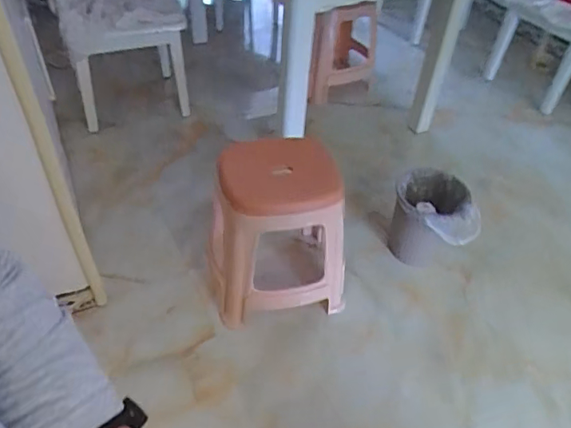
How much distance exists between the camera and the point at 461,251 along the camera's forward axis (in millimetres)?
1602

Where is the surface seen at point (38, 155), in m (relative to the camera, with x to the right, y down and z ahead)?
(-0.557, -0.133, 1.108)

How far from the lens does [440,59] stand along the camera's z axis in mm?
2235

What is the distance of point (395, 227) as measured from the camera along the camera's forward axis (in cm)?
160.8

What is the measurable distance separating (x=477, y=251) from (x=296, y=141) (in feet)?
2.37

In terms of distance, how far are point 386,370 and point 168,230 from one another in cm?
98.4

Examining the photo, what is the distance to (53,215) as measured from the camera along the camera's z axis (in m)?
1.23

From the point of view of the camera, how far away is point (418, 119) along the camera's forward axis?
7.142ft

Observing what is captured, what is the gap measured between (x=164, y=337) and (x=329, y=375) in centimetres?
52.2

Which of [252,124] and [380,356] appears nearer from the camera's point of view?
[380,356]

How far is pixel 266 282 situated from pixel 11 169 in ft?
2.82

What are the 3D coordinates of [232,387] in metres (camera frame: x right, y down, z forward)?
(-0.145, 0.478, 1.350)

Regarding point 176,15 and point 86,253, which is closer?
point 86,253

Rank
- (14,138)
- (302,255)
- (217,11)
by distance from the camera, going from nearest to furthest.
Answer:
(14,138) < (302,255) < (217,11)

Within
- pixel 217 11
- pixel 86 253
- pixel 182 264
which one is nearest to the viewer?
pixel 86 253

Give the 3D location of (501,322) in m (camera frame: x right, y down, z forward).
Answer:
(0.656, 0.329, 1.493)

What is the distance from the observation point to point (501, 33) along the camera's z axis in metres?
2.48

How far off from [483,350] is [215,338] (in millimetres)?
791

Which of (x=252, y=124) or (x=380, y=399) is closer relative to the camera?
(x=380, y=399)

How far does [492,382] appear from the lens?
54.47 inches

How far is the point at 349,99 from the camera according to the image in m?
2.44

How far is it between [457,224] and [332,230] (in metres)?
0.44

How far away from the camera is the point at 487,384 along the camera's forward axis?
1382 mm
